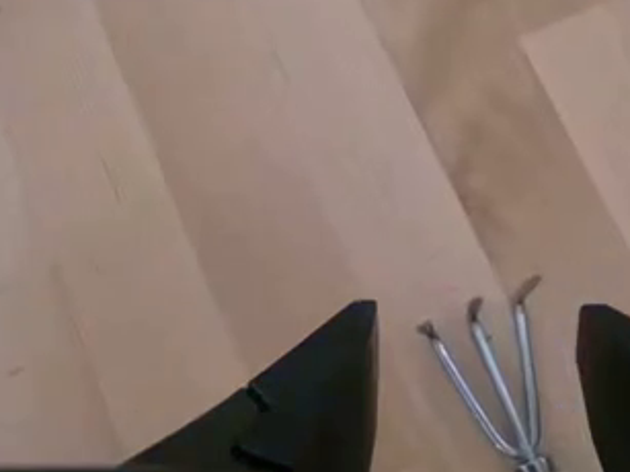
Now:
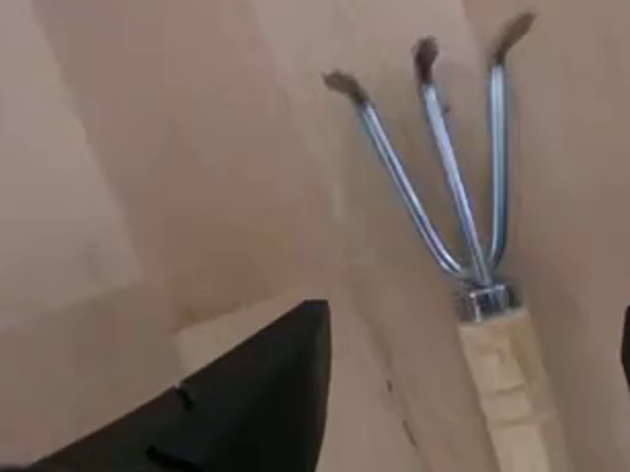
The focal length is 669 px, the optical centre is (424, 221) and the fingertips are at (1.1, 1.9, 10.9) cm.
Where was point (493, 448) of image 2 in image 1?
out of view
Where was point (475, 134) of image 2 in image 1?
[510, 353]
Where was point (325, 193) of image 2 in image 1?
[412, 402]
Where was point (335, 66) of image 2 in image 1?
[420, 319]
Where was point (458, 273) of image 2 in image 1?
[510, 453]
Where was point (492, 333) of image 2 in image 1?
out of view
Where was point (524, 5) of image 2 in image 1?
[534, 269]
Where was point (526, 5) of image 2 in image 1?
[536, 269]
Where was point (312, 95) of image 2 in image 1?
[401, 336]
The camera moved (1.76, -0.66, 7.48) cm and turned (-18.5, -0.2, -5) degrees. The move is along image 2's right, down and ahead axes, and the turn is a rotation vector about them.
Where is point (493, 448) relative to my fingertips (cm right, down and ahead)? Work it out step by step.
Match in image 1: out of view, so can't triangulate
Depth ≈ 16.1 cm
Right of the camera = (x − centre x) × depth ÷ focal length = (493 − 424) × 16.1 ÷ 669 = 1.7 cm
Down from the camera = (y − centre y) × depth ÷ focal length = (448 − 221) × 16.1 ÷ 669 = 5.5 cm
From the fingertips = (right, down, depth) − fingertips = (1.7, 5.5, 16.1) − (1.1, 1.9, 10.9) = (0.6, 3.6, 5.2) cm
Between the fingers? no
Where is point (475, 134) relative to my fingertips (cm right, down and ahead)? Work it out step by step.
Match in image 1: (510, 353)
Lens distortion: small
With the camera's turn undone = (510, 353) rotated by (18.5, 0.2, 5) degrees = (509, 142)
Shift in x = 509 − 475 = 34 px
Pixels from centre = 509 − 424 = 85 px
Depth = (focal length × move right − pixels from centre × move ahead) ÷ shift = (669 × 1.76 − 85 × 7.48) ÷ 34 = (1177.44 − 635.8) ÷ 34 = 541.64 ÷ 34 = 15.9 cm
Right of the camera = (x − centre x) × depth ÷ focal length = (475 − 424) × 15.9 ÷ 669 = 1.2 cm
Down from the camera = (y − centre y) × depth ÷ focal length = (134 − 221) × 15.9 ÷ 669 = -2.1 cm
From the fingertips = (right, down, depth) − fingertips = (1.2, -2.1, 15.9) − (1.1, 1.9, 10.9) = (0.1, -4.0, 5.0) cm
Between the fingers? no
